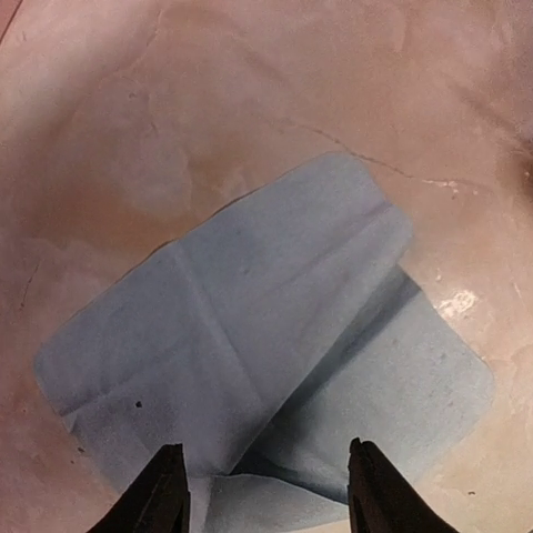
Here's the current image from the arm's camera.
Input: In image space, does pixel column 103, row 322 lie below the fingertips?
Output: No.
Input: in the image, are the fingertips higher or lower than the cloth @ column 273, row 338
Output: The fingertips are lower in the image.
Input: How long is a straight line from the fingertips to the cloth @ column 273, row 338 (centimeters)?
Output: Around 3.8 centimeters to the cloth @ column 273, row 338.
